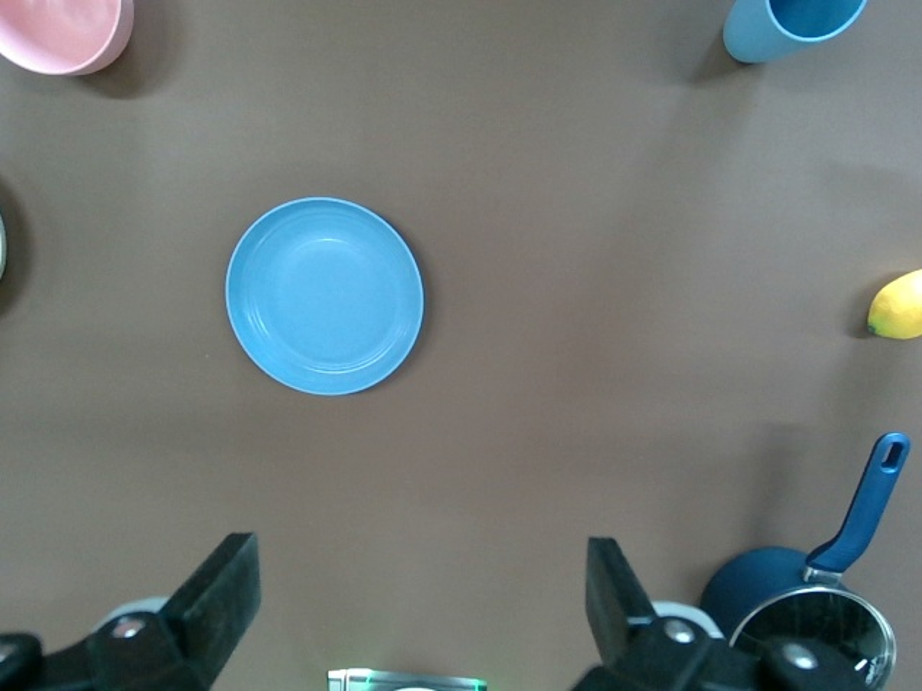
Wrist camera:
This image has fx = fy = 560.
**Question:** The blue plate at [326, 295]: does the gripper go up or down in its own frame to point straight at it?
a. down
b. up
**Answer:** b. up

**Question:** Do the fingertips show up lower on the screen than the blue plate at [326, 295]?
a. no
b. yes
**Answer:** b. yes

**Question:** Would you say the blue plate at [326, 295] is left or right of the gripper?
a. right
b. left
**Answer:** b. left

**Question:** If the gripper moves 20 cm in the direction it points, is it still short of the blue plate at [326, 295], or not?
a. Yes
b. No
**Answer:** a. Yes

